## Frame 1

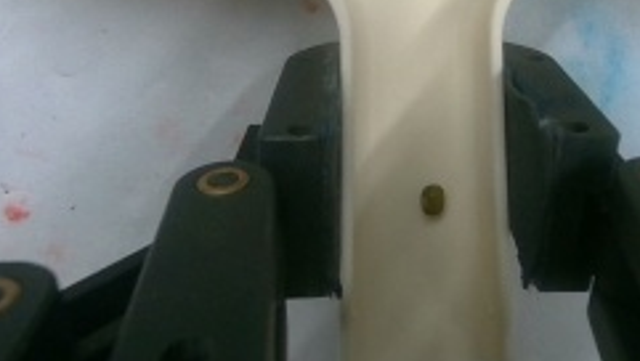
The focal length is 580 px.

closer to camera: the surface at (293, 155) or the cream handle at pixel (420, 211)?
surface at (293, 155)

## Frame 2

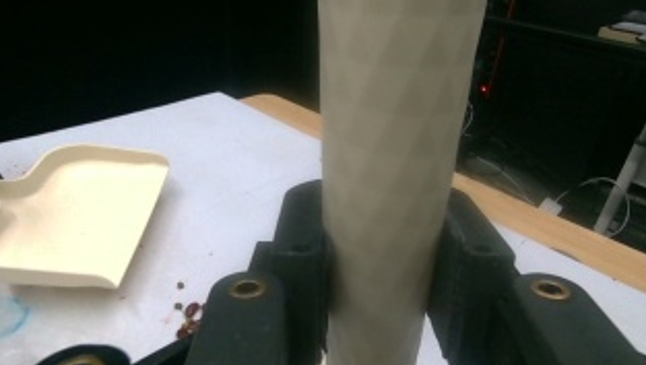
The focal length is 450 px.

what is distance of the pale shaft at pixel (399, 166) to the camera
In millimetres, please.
71

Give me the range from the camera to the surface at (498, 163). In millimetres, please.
2015

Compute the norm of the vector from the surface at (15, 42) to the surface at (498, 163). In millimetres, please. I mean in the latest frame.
1794

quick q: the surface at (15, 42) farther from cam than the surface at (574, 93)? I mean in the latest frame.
No.

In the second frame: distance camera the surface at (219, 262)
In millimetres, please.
373

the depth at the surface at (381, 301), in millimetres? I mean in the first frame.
101

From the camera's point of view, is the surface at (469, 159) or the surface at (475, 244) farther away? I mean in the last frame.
surface at (469, 159)

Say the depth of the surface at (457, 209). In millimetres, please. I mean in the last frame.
89

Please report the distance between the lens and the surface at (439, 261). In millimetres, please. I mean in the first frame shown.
100

